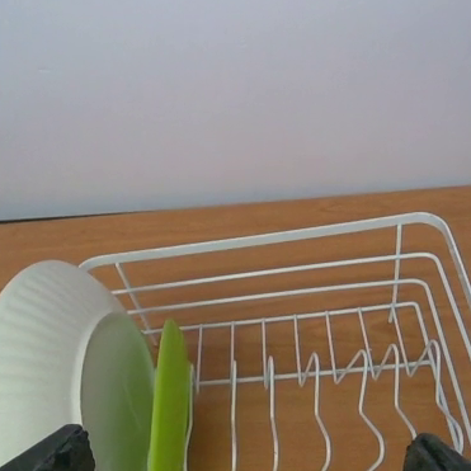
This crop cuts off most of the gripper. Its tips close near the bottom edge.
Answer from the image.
[request] does the upright pale ribbed plate at (42, 372) fall within 50 centimeters of gripper tips
True or false?
[reply] true
[request] How deep is the lime-green plate at (166, 423) relative to the fingertips, in the gripper's pointing direction? [cm]
[reply] 15 centimeters more.
[request] Looking at this frame, should the TCP go left to align with the lime-green plate at (166, 423)? True or false?
[reply] true
